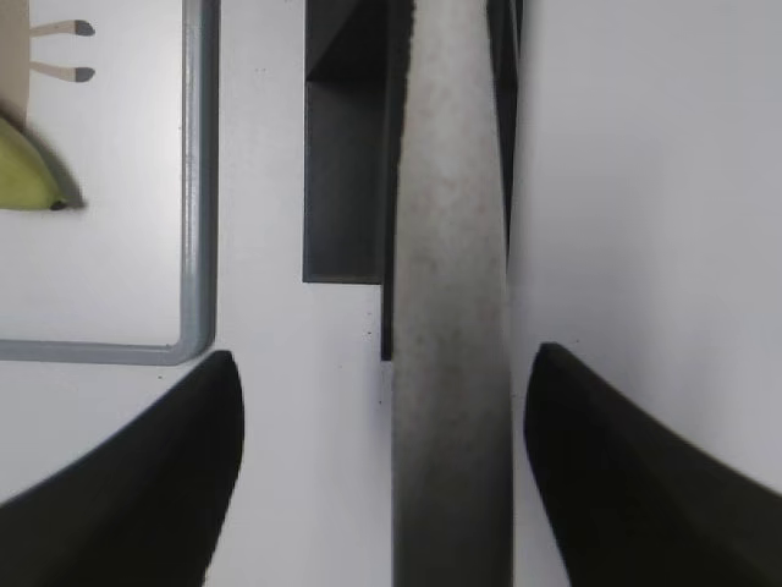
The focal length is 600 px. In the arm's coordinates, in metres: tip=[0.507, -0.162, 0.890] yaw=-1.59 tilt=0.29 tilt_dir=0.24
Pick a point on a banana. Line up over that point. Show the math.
Banana: at (28, 184)
Where the gripper would land: (387, 396)
Gap right in the image ≈ -0.124 m
Gap up in the image ≈ 0.042 m
Image right, in the arm's axes = (cos(yaw), sin(yaw)) = (cos(-1.59), sin(-1.59)) = (-0.019, -1.000)
Image up, in the arm's axes = (-sin(yaw), cos(yaw)) = (1.000, -0.019)
Move = gap right * image right + gap up * image up = -0.124 * (-0.019, -1.000) + 0.042 * (1.000, -0.019) = (0.044, 0.123) m
Target = tip + move = (0.507, -0.162) + (0.044, 0.123) = (0.551, -0.039) m
Length of the move = sqrt(0.044^2 + 0.123^2) = 0.131 m
Lined up before the move (within 0.02 m)? 0.131 >= 0.02, so no
